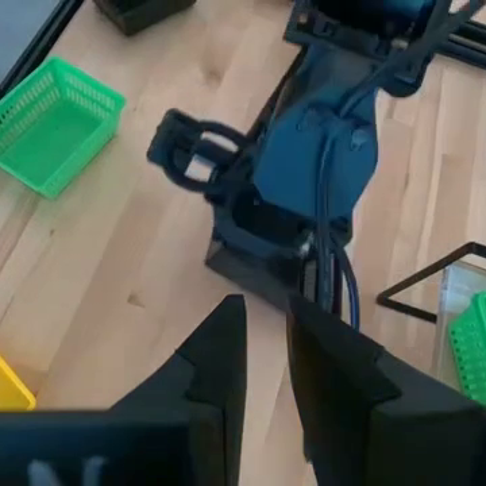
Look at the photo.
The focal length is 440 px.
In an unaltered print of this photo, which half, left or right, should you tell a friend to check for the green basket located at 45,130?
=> left
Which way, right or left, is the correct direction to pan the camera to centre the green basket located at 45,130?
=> left
